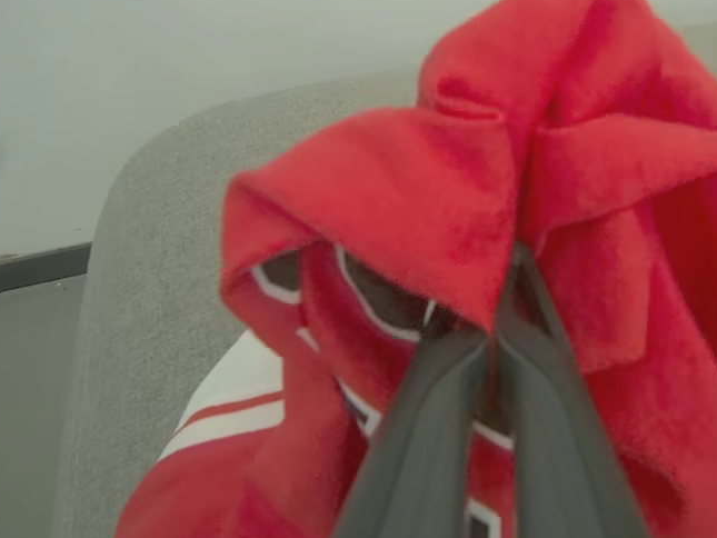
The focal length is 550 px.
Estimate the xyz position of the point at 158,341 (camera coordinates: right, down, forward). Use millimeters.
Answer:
(-87, 32, 263)

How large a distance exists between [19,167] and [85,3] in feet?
0.664

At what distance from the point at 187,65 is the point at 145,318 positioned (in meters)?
0.399

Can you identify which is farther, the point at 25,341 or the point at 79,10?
the point at 25,341

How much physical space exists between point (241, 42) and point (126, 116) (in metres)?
0.145

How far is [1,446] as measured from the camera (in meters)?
0.663

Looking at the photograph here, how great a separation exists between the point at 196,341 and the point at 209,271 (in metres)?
0.040

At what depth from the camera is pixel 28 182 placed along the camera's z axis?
0.665 m

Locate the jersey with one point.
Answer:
[598,173]

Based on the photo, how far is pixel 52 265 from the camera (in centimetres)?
75.3

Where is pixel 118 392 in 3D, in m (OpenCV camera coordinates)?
(-0.098, 0.051, 0.248)

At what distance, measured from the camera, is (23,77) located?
22.85 inches

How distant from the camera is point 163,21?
0.560 meters

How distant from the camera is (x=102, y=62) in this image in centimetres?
58.2

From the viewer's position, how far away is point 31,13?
54.1 cm

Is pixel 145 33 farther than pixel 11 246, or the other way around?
pixel 11 246

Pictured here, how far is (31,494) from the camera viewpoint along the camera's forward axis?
62.2 centimetres
